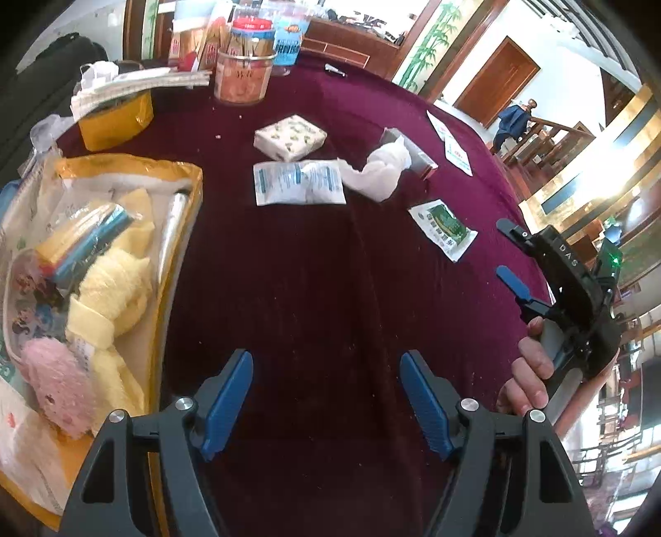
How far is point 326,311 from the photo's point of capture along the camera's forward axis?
0.199 metres

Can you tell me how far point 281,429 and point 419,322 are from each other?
6.02 inches

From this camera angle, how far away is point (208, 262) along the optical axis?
0.595 ft

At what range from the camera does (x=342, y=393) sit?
0.174 meters

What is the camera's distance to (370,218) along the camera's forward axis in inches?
10.14

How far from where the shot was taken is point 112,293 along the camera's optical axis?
10.4 centimetres

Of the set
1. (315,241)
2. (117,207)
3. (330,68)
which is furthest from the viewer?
(330,68)

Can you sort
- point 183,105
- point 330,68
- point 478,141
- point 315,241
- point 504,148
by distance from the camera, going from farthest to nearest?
point 504,148, point 478,141, point 330,68, point 183,105, point 315,241

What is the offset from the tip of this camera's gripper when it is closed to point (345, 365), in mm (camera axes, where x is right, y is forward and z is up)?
(14, 54, -26)

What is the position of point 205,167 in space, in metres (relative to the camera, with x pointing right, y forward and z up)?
(-0.124, 0.218, 0.121)

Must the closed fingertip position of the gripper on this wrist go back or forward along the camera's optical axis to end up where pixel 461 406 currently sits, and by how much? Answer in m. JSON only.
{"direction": "back", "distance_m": 0.060}

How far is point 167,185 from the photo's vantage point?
17.7 cm

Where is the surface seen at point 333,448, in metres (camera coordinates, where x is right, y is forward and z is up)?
(0.005, 0.154, -0.117)

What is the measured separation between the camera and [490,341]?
250 mm

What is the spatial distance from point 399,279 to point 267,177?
0.530 ft

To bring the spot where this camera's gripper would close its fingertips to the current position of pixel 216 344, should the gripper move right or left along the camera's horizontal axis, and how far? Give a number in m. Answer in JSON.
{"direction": "left", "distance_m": 0.076}

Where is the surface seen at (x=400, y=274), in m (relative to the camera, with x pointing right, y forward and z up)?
(0.072, 0.241, 0.011)

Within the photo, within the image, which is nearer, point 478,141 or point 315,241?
point 315,241

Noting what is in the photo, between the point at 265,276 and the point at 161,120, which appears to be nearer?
the point at 265,276

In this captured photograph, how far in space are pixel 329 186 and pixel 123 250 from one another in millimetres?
184

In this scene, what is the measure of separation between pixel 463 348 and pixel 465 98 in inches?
194.61

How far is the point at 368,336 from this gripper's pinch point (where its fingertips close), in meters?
0.078

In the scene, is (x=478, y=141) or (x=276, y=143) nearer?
(x=276, y=143)

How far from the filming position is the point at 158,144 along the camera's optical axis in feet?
0.693

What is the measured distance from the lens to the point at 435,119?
19.59 inches

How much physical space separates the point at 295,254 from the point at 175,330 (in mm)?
113

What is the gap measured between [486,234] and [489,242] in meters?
0.017
